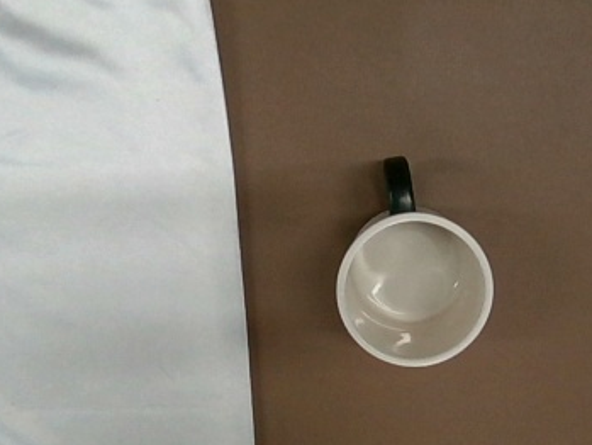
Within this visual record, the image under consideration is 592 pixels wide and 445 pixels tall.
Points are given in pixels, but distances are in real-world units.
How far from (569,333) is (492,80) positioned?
7.54 inches

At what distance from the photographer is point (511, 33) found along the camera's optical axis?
1.459 ft

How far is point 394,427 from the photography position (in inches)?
19.31

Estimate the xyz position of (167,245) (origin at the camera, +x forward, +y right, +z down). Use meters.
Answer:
(0.492, -0.093, 0.018)

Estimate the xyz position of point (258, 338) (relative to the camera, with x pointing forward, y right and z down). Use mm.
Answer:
(495, -28, 88)

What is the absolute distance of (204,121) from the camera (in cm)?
47.5

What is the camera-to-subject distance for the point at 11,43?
485 millimetres

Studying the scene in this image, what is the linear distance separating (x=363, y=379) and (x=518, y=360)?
4.62 inches

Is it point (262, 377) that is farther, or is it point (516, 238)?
point (262, 377)

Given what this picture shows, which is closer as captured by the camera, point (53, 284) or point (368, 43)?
point (368, 43)

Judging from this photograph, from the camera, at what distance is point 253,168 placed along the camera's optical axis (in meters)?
0.479

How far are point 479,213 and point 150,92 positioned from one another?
0.246 m

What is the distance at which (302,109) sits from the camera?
1.540ft

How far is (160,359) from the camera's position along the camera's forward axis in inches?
19.88

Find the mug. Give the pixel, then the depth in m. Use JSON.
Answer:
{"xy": [414, 287], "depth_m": 0.472}

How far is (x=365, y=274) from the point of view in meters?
0.471

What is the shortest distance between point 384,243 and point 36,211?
25.4cm
